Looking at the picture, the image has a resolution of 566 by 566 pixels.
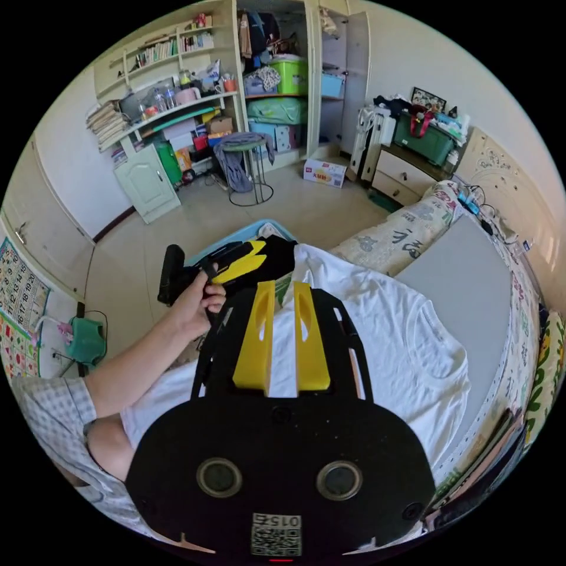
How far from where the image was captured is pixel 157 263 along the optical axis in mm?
1504

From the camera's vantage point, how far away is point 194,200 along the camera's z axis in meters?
2.007

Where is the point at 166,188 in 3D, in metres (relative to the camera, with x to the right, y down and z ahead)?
(-1.570, -1.335, 1.663)

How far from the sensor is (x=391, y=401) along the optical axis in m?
0.328

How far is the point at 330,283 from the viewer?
505mm

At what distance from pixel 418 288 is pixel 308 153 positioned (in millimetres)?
2600

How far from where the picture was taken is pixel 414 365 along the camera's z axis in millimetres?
361

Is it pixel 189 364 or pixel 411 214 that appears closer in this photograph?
pixel 189 364

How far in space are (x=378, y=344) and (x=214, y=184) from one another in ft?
9.259

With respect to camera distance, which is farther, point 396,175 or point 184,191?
point 184,191

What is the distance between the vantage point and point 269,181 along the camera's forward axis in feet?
6.891

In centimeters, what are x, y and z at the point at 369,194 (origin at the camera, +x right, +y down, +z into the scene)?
(114.6, -126.9, 187.2)

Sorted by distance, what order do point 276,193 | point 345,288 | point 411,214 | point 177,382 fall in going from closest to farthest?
point 177,382
point 345,288
point 411,214
point 276,193

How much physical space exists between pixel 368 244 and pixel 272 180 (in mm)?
2123

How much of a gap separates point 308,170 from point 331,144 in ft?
4.474

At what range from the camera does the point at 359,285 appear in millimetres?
483

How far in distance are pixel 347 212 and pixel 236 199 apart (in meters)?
1.380

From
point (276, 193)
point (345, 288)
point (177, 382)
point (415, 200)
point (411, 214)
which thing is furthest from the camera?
point (276, 193)

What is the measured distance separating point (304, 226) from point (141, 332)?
1.893m

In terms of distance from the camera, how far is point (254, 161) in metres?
1.980

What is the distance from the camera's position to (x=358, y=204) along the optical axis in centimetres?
182.1

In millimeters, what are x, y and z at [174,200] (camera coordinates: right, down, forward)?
(-1560, -1253, 1875)
